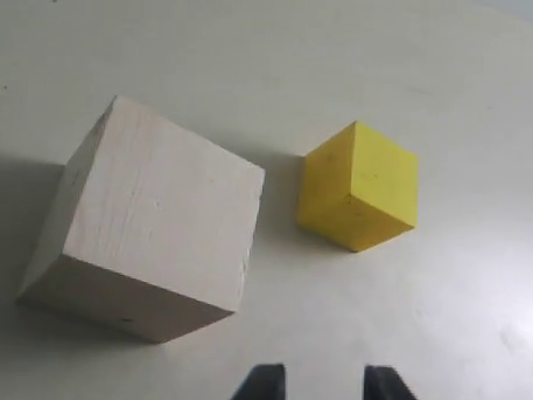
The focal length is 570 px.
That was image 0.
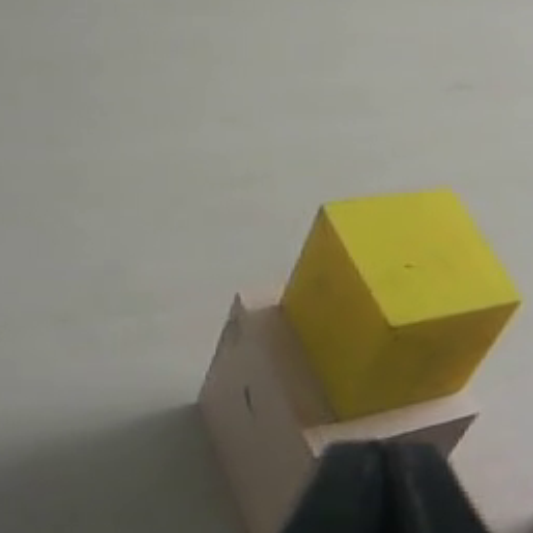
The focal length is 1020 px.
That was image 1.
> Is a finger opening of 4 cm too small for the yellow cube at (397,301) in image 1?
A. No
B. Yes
B.
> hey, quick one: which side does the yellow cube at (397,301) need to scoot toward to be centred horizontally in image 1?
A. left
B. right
A.
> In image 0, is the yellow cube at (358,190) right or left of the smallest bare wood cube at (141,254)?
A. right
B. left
A.
